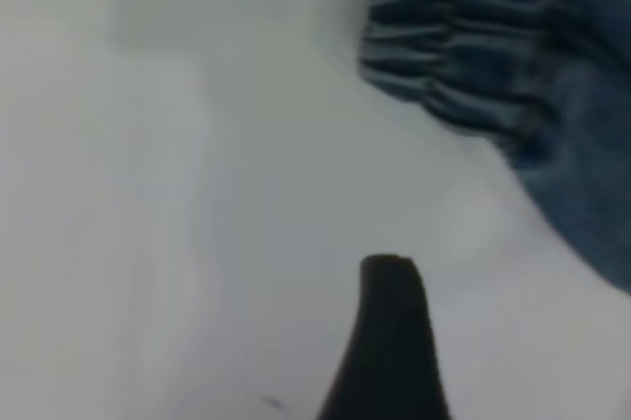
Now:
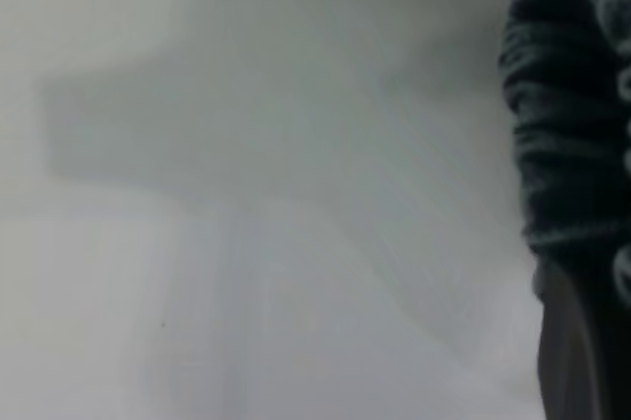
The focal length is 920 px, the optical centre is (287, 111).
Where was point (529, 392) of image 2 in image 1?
[447, 157]
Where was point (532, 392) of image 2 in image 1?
[449, 157]
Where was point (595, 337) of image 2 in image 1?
on the gripper
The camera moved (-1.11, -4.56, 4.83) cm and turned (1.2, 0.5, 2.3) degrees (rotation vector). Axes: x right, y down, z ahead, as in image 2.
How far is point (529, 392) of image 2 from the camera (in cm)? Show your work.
Match in image 1: (447, 157)
Lens distortion: small
With the camera's turn undone = (447, 157) rotated by (-1.2, -0.5, -2.3) degrees = (441, 170)
Shift in y = 170 - 392 = -222 px
Pixels from centre = 170 - 111 = 59 px
Depth = (focal length * move down - pixels from centre * move ahead) / shift = (920 * (-4.56) - 59 * 4.83) / (-222) = (-4195.2 - 284.97) / (-222) = -4480.17 / (-222) = 20.2 cm
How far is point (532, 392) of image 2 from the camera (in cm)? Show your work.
Match in image 1: (449, 157)
Lens distortion: small
With the camera's turn undone = (449, 157) rotated by (-1.2, -0.5, -2.3) degrees = (443, 170)
Shift in y = 170 - 392 = -222 px
Pixels from centre = 170 - 111 = 59 px
Depth = (focal length * move down - pixels from centre * move ahead) / shift = (920 * (-4.56) - 59 * 4.83) / (-222) = (-4195.2 - 284.97) / (-222) = -4480.17 / (-222) = 20.2 cm
